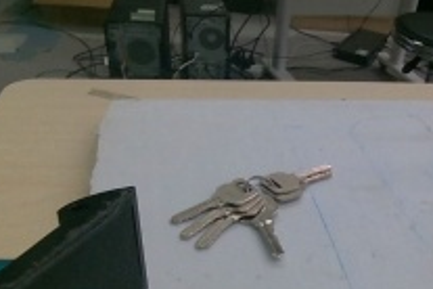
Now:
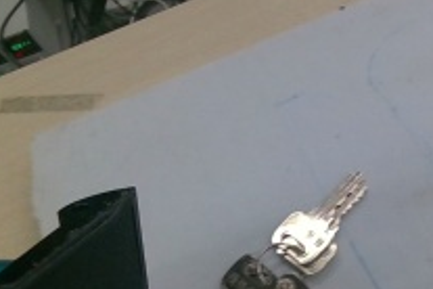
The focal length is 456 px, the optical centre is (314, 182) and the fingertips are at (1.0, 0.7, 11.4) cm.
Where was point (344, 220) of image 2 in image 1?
[311, 184]
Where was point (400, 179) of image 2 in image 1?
[356, 176]
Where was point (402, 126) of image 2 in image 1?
[365, 156]
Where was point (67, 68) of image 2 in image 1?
[147, 87]
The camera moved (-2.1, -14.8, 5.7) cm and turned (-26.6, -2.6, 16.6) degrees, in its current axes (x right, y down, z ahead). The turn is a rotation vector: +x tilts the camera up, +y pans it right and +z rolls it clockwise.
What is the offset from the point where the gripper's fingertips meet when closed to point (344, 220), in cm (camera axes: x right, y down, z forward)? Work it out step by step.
Match in image 1: (311, 184)
Lens distortion: small
Without the rotation = (311, 184) rotated by (26.6, 2.6, -16.6) degrees = (300, -43)
Parallax in y = -43 - 220 = -263 px
Pixels from centre = -43 - 182 = -225 px
Depth = (focal length × move down - pixels from centre × move ahead) / parallax = (456 × (-14.8) - (-225) × 5.7) / (-263) = (-6748.8 - (-1282.5)) / (-263) = -5466.3 / (-263) = 20.8 cm
Right of the camera = (x - centre x) × depth / focal length = (344 - 314) × 20.8 / 456 = 1.4 cm
Down from the camera = (y - centre y) × depth / focal length = (220 - 182) × 20.8 / 456 = 1.7 cm
Offset = (right, down, depth) - fingertips = (1.4, 1.7, 20.8) - (1.0, 0.7, 11.4) = (0.4, 1.0, 9.4) cm
Is that point where the fingertips would close? no
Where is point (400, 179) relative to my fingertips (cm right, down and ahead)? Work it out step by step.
Match in image 1: (356, 176)
Lens distortion: small
Without the rotation = (356, 176) rotated by (26.6, 2.6, -16.6) degrees = (346, -69)
Parallax in y = -69 - 179 = -248 px
Pixels from centre = -69 - 182 = -251 px
Depth = (focal length × move down - pixels from centre × move ahead) / parallax = (456 × (-14.8) - (-251) × 5.7) / (-248) = (-6748.8 - (-1430.7)) / (-248) = -5318.1 / (-248) = 21.4 cm
Right of the camera = (x - centre x) × depth / focal length = (400 - 314) × 21.4 / 456 = 4.0 cm
Down from the camera = (y - centre y) × depth / focal length = (179 - 182) × 21.4 / 456 = -0.1 cm
Offset = (right, down, depth) - fingertips = (4.0, -0.1, 21.4) - (1.0, 0.7, 11.4) = (3.0, -0.8, 10.0) cm
Is that point where the fingertips would close? no
